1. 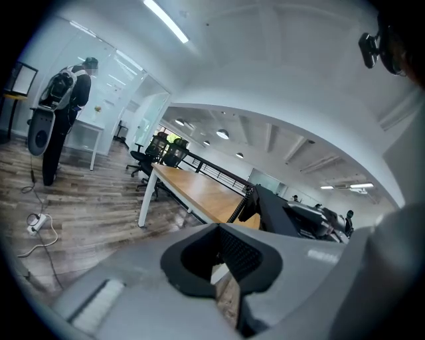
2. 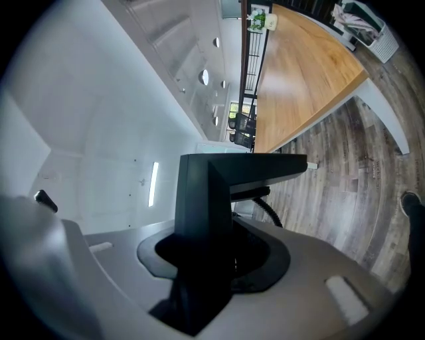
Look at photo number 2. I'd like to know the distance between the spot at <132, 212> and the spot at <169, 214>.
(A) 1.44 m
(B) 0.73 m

A

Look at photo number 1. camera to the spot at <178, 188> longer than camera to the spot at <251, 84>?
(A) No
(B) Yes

A

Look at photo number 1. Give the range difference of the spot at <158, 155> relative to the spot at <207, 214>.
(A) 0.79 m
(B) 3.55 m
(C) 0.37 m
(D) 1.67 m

D

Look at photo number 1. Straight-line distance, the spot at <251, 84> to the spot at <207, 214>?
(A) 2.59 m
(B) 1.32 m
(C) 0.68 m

A

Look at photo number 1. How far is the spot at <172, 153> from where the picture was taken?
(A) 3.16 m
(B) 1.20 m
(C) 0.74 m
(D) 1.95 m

D

